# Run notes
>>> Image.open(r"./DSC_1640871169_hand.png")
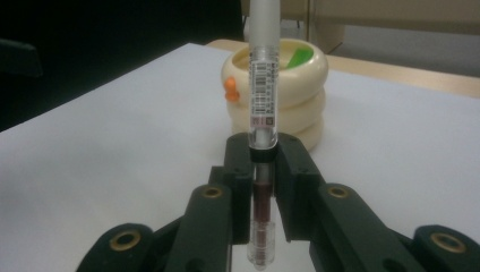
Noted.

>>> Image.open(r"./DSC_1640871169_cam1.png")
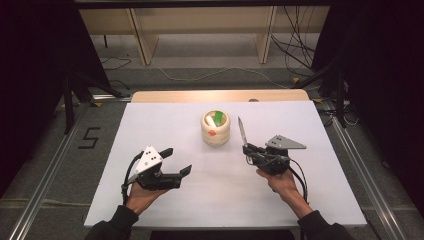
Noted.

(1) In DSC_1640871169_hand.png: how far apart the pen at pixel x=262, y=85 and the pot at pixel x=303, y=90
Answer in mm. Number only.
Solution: 140
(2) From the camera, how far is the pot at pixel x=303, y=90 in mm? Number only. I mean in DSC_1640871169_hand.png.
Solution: 208
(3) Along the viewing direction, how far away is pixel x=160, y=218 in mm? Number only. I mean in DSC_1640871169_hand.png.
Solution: 228
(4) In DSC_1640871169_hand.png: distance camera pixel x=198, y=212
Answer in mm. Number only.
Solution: 61
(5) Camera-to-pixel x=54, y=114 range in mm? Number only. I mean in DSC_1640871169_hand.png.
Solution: 412
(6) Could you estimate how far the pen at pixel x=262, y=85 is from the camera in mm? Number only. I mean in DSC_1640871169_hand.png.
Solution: 78
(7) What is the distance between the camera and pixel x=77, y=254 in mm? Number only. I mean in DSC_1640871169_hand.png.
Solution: 211
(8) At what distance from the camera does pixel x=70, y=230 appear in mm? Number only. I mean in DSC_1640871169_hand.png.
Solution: 231
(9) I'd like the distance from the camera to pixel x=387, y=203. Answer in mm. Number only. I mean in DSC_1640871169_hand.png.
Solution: 208
